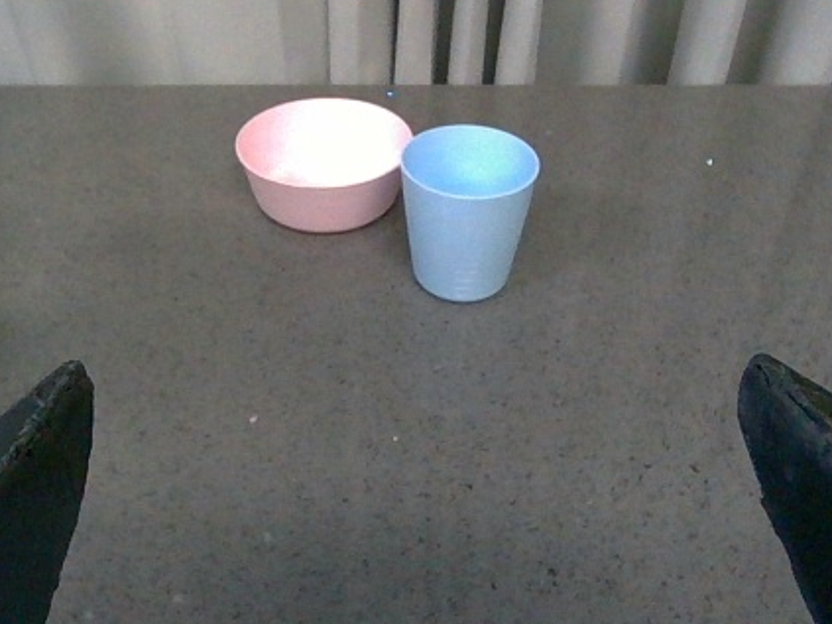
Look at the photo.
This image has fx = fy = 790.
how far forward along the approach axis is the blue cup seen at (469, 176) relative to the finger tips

Close to 13.6in.

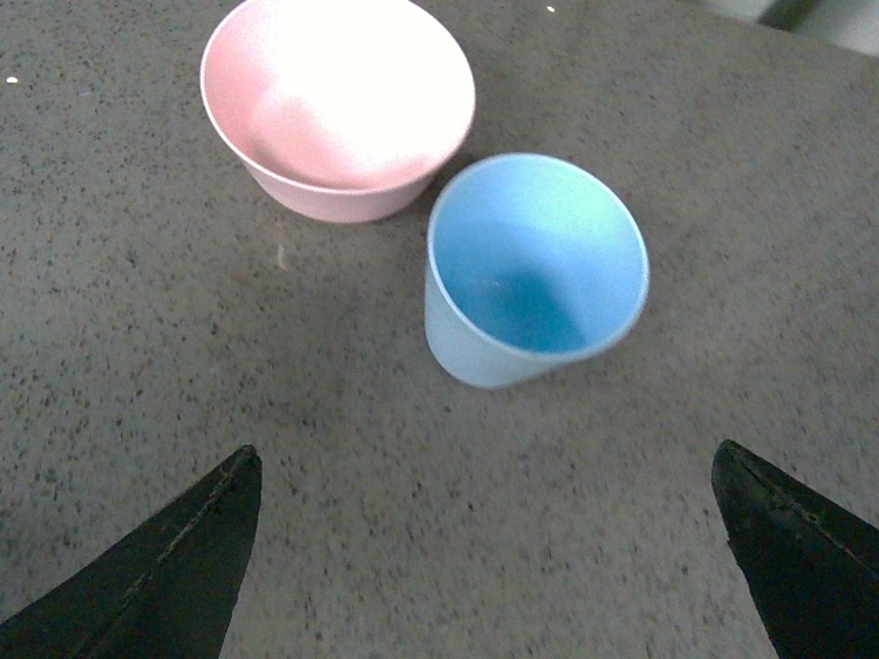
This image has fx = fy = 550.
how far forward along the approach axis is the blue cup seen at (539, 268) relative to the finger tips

Close to 5.8in.

